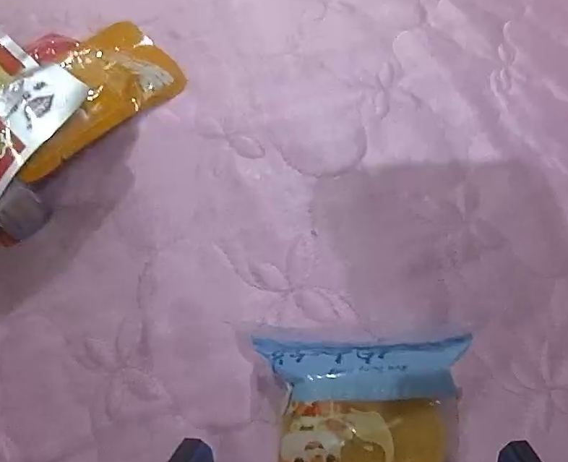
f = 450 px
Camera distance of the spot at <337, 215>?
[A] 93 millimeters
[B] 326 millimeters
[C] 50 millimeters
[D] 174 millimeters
D

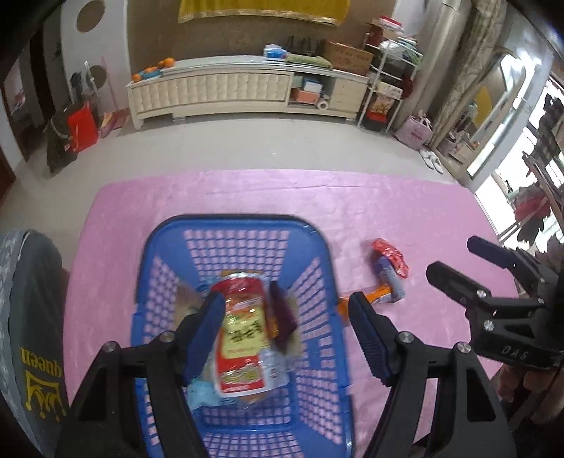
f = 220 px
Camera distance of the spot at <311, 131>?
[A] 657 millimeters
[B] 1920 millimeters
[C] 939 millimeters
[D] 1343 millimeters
D

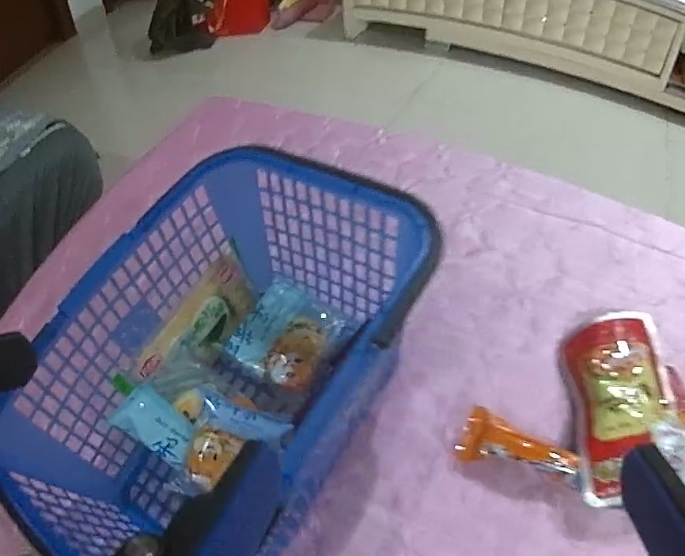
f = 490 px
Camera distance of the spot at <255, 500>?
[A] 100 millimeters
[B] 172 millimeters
A

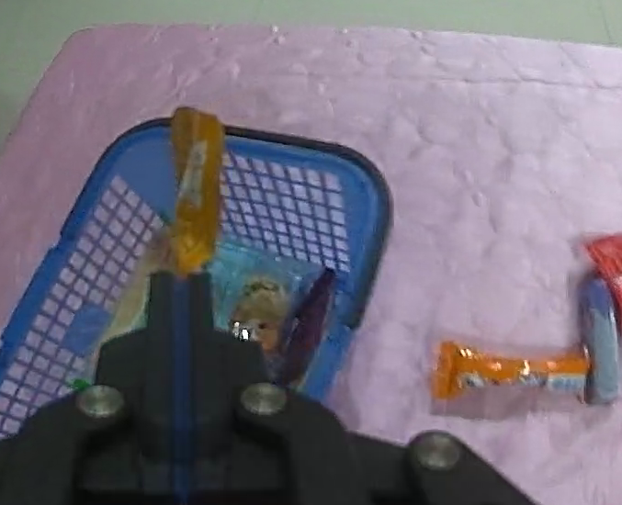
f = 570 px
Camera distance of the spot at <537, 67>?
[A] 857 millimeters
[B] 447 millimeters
B

